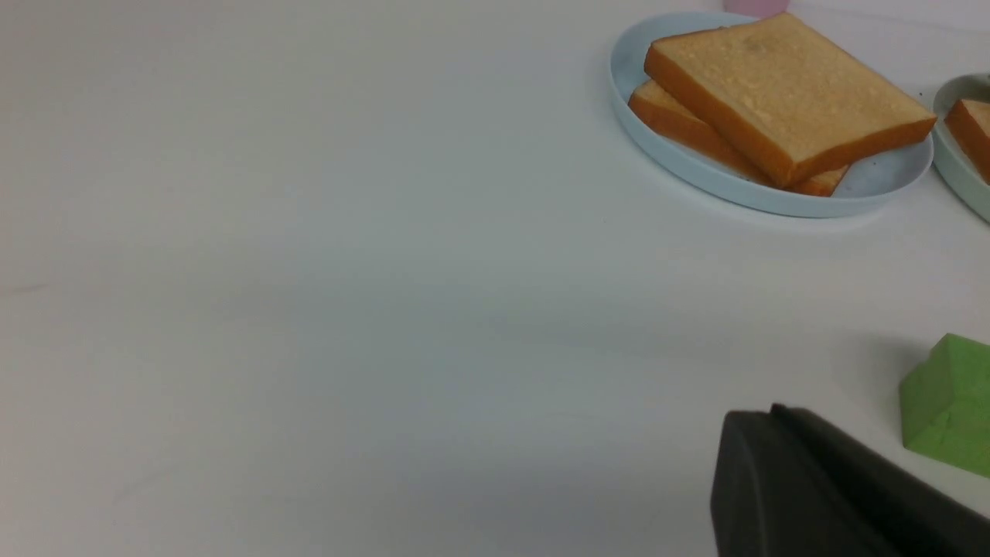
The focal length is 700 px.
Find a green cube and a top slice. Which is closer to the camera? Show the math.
Green cube: at (947, 385), depth ~ 25.1 cm
Top slice: at (792, 99), depth ~ 35.7 cm
Comparison: 25.1 < 35.7
Closer: green cube
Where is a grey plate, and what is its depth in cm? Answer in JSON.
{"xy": [882, 176], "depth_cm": 37.2}
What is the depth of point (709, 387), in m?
0.273
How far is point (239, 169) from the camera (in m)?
0.319
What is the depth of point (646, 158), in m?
0.369
